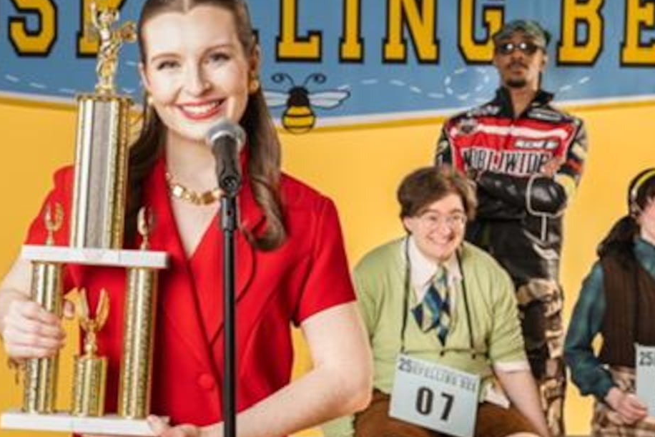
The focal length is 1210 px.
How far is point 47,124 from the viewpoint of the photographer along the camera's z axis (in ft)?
13.5

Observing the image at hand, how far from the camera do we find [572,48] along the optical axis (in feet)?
14.5

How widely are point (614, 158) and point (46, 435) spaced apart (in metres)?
2.26

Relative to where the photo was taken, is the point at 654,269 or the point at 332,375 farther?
the point at 654,269

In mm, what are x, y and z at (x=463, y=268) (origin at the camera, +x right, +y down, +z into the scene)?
(391, 144, 3516)

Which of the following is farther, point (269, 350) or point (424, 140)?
point (424, 140)

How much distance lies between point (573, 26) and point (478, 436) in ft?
5.62

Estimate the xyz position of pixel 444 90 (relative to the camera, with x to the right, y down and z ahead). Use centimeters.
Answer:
(41, -45, 433)

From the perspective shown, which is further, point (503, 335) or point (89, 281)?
point (503, 335)

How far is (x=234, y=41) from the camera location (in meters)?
1.61

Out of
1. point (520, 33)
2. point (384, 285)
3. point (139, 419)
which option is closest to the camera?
point (139, 419)

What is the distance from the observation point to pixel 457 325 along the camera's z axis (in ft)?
11.3

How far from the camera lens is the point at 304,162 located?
14.0 feet

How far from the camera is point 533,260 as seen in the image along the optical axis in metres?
4.04

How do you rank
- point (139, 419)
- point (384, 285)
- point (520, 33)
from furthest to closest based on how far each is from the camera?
1. point (520, 33)
2. point (384, 285)
3. point (139, 419)

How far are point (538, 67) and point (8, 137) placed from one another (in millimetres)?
1827

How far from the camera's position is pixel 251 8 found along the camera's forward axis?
4.13 metres

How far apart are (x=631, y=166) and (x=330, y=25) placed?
3.97ft

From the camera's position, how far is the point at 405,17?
14.1ft

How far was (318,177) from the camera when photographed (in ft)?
14.0

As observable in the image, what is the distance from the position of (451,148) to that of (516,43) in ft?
1.35

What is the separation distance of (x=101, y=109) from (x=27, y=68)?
264 centimetres

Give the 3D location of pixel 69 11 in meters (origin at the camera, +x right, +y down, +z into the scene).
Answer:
(-0.88, -0.71, 4.09)
